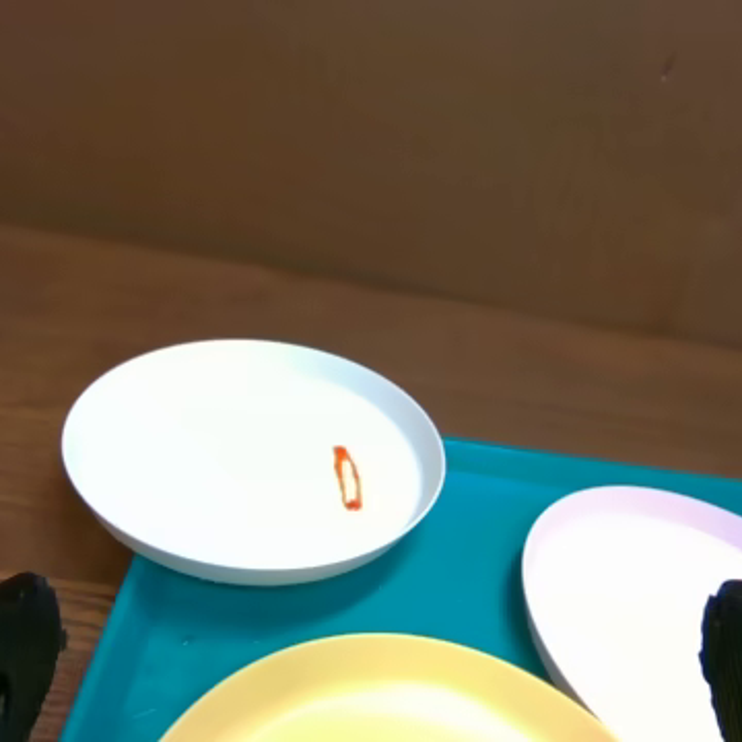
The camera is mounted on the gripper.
<question>gap between jaw tips and the yellow-green plate @ 380,699?</question>
<answer>About 18.1 cm.</answer>
